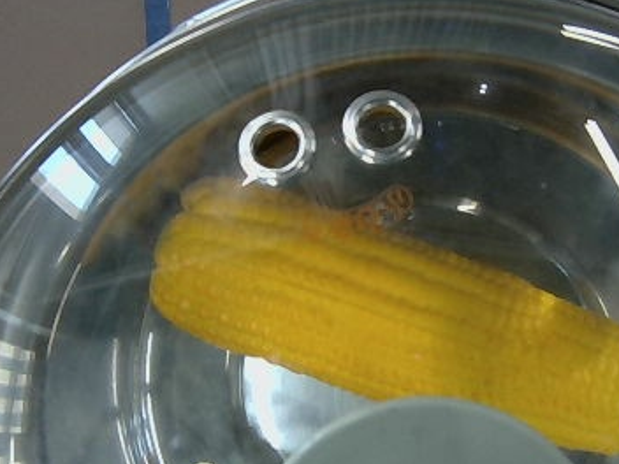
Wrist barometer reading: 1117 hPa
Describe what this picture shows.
A yellow corn cob is seen through a clear lid that has two shiny metal-rimmed holes and a rounded grey shape at the bottom edge.
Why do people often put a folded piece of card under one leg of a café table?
They do it to stop the table from wobbling.
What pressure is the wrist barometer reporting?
The wrist barometer is reporting 1117 hPa.
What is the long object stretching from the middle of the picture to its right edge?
It is a yellow corn cob.
What depth does the camera see the corn seen at (x=394, y=324) at? I need it in meters.
It's 0.223 m away.
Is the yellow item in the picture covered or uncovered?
Covered
